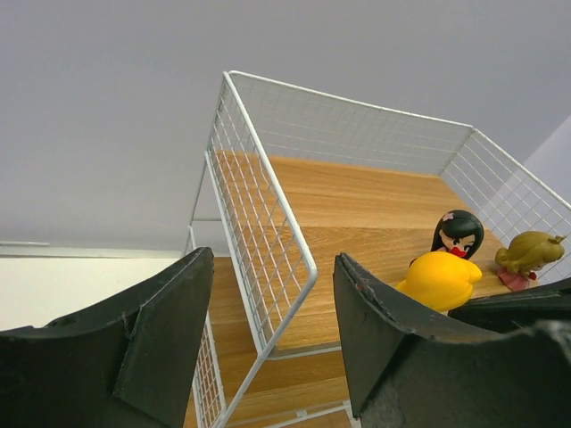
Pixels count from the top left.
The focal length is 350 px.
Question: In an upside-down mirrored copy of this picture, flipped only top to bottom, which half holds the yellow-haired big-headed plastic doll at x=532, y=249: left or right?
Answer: right

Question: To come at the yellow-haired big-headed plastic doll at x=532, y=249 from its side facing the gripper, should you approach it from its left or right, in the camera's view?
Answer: left

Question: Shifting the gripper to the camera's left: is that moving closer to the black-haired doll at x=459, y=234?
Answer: no

